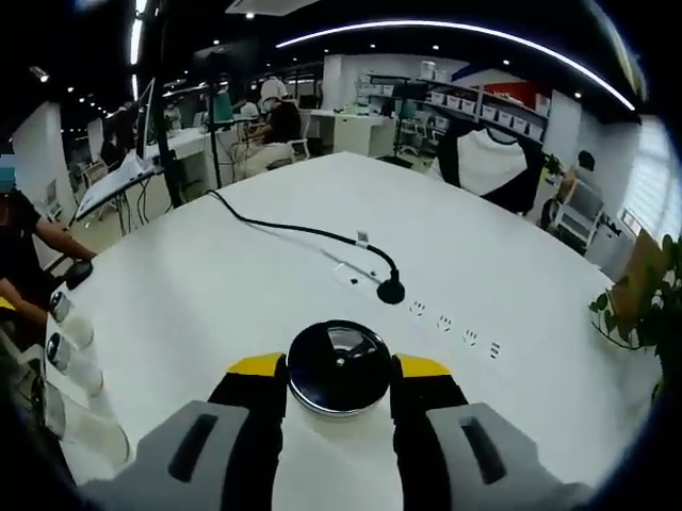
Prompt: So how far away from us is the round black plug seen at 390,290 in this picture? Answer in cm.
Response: Approx. 28.3 centimetres

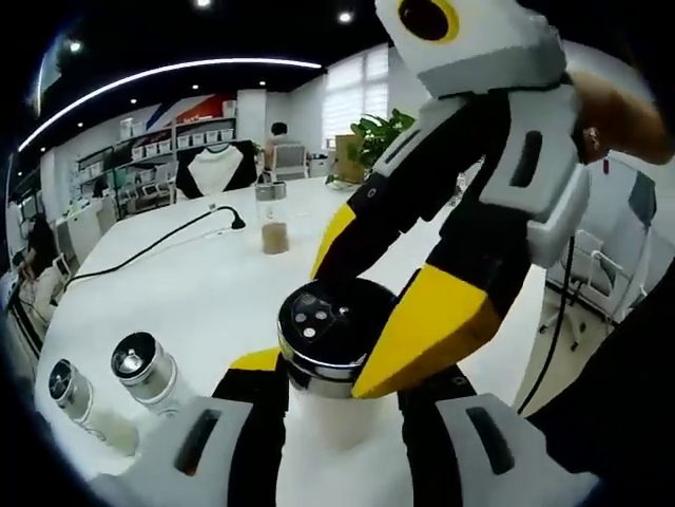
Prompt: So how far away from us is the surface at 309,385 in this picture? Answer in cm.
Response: Approx. 8.0 centimetres

